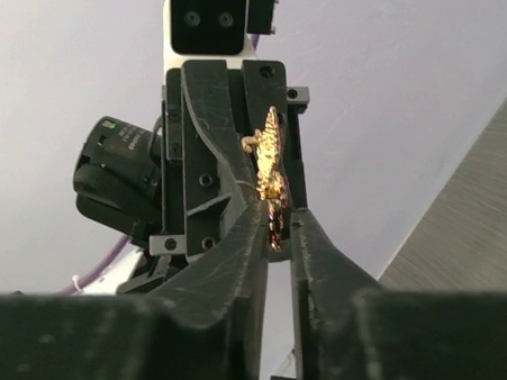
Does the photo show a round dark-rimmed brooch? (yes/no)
No.

